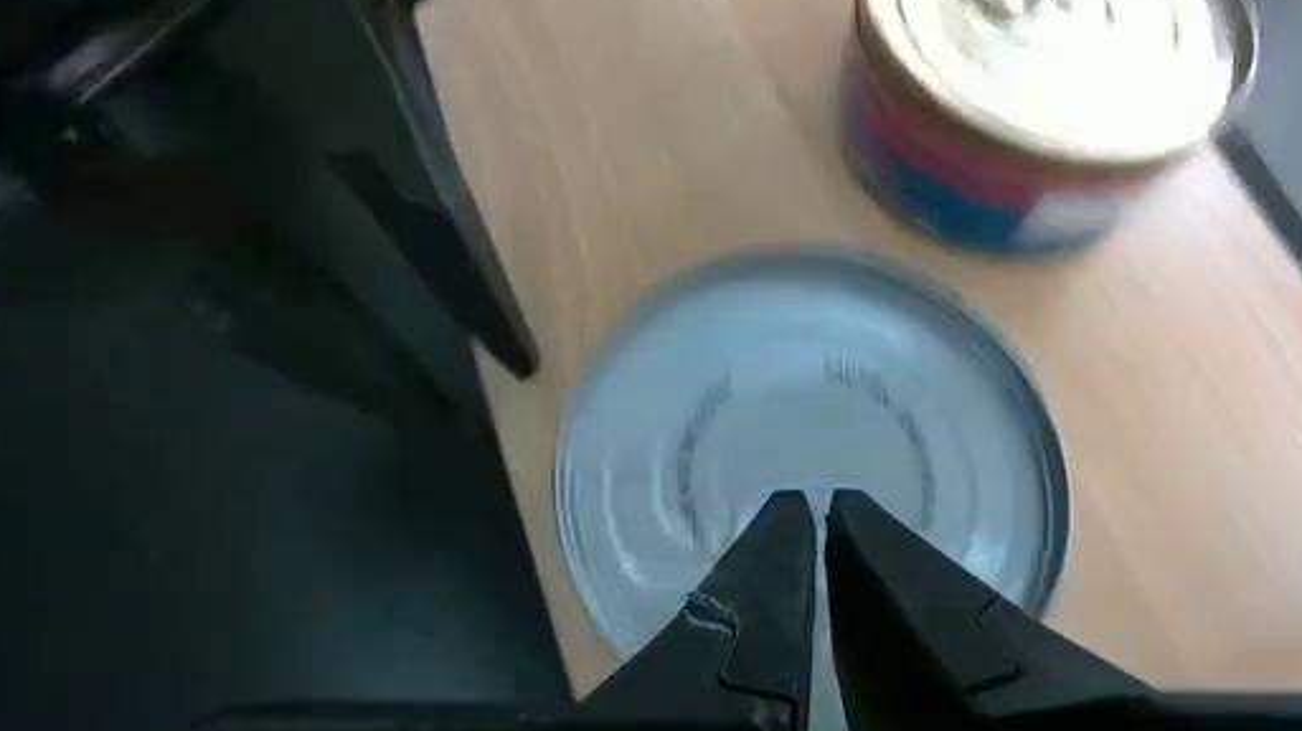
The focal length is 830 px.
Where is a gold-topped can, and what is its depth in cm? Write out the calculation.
Position in the image: (1059, 57)
Edge pixels: (846, 98), (1242, 98)
Size in pixels = 1242 - 846 = 396 px
True size ≈ 8.1 cm
Depth = focal length * true size / size in pixels = 830 * 8.1 / 396 = 17.0 cm
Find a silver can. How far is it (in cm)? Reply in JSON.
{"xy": [810, 460], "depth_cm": 13.7}
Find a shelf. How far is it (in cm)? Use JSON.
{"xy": [706, 118], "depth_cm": 20.4}
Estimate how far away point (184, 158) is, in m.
0.141
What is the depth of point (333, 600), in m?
0.160
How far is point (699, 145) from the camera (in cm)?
20.0
